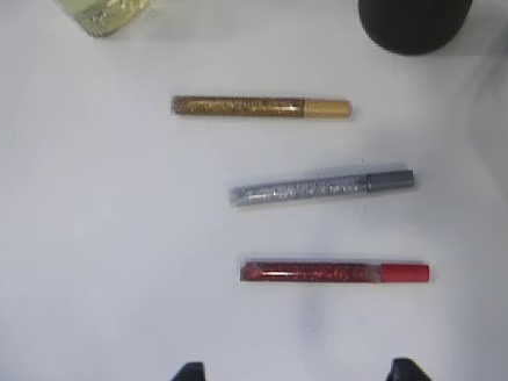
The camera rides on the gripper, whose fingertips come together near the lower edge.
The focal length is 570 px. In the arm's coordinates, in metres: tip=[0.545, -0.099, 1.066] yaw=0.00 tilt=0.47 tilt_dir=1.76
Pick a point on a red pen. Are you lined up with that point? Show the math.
Red pen: pixel (334, 273)
Where the gripper would land: (325, 306)
Error right in the picture ≈ 0.007 m
Error up in the picture ≈ 0.023 m
Picture right, in the arm's axes = (cos(yaw), sin(yaw)) = (cos(0.00), sin(0.00)) = (1.000, 0.000)
Picture up, in the arm's axes = (-sin(yaw), cos(yaw)) = (0.000, 1.000)
Move = error right × picture right + error up × picture up = 0.007 × (1.000, 0.000) + 0.023 × (0.000, 1.000) = (0.007, 0.023) m
Target = tip + move = (0.545, -0.099) + (0.007, 0.023) = (0.552, -0.076) m
Distance to move = √(0.007² + 0.023²) = 0.024 m
Lined up (within 0.02 m)? 0.024 ≥ 0.02, so no
